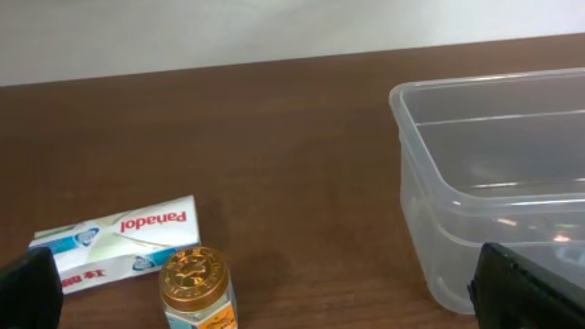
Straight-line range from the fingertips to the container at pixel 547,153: 31.2 cm.
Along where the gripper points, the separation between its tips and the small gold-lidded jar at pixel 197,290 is 9.8 cm.
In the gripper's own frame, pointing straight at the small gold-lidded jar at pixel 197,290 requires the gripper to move down.
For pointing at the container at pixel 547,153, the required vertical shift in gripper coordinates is down.
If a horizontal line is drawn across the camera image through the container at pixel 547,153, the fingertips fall below it.
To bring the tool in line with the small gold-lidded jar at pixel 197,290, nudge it left.
